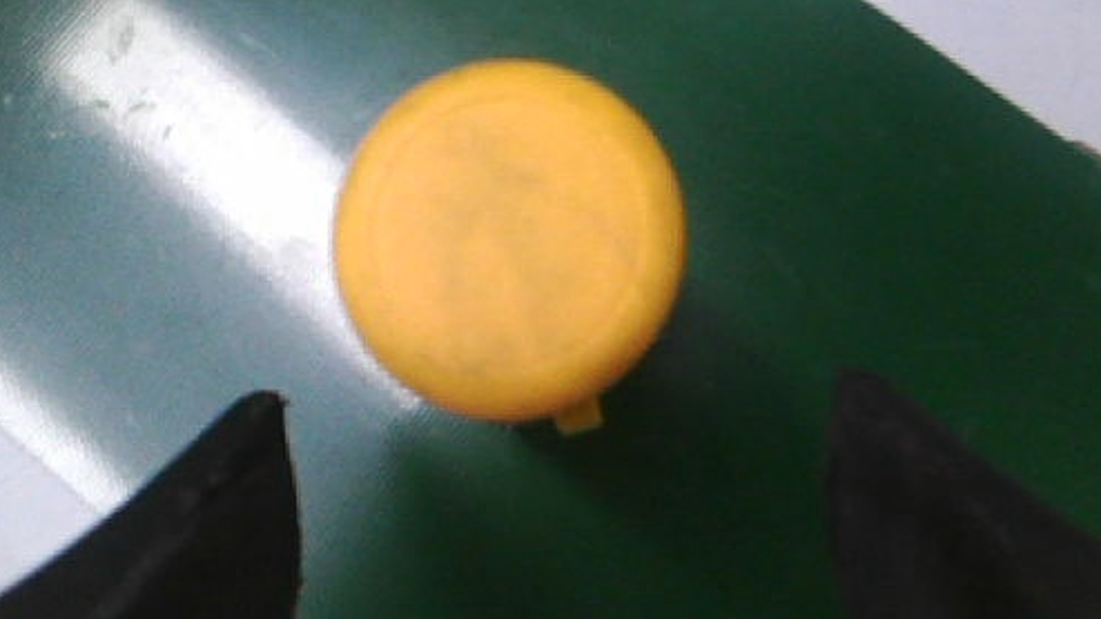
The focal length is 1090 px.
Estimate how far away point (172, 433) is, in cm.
18.4
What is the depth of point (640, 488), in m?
0.182
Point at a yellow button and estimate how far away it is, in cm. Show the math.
Pixel: (509, 226)
Edges: (446, 405), (574, 73)
Apparent size = sqrt((574 - 446)^2 + (405 - 73)^2) = 356 px
Real size ≈ 4.0 cm
Distance = focal length * real size / apparent size = 1090 * 4.0 / 356 = 12.2 cm
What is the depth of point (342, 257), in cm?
12.3
